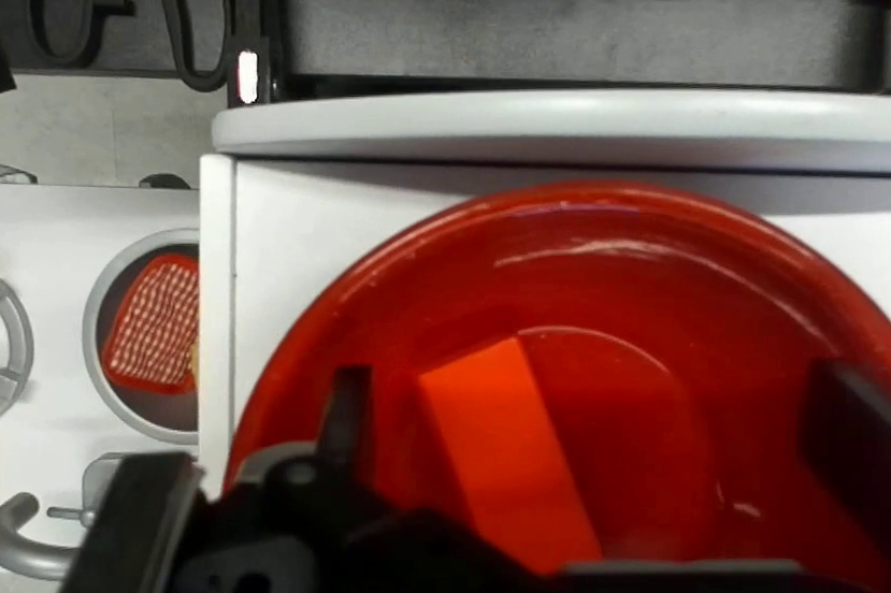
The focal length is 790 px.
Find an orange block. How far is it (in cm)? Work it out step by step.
Position in the image: (480, 396)
Endpoints: (460, 485), (560, 446)
Apparent span = √((560 - 460)² + (485 - 446)²) = 107 px
Real span ≈ 2.7 cm
Depth = focal length × real span / apparent span = 790 × 2.7 / 107 = 19.9 cm
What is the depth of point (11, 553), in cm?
45.0
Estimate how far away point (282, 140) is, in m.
0.192
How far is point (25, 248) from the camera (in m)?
0.595
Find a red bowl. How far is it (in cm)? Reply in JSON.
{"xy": [672, 307], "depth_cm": 19.3}
